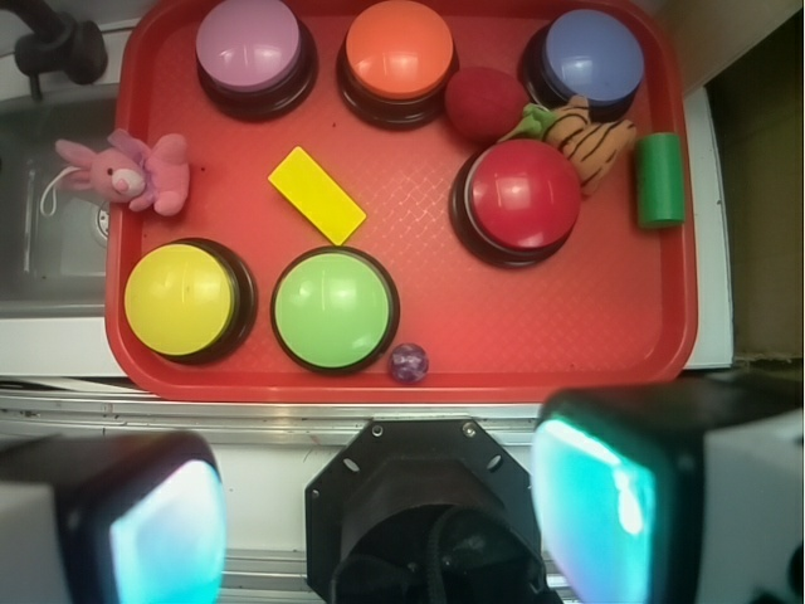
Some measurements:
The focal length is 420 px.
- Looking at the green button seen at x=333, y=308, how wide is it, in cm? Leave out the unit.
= 7.9
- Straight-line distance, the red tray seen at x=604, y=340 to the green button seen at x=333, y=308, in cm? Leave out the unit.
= 19.0
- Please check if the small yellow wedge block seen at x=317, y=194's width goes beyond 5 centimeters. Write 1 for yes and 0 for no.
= 0
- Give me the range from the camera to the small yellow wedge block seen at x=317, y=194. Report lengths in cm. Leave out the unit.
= 27.6
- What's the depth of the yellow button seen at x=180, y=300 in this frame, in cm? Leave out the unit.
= 25.5
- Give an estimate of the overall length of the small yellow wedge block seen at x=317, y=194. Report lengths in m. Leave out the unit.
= 0.065
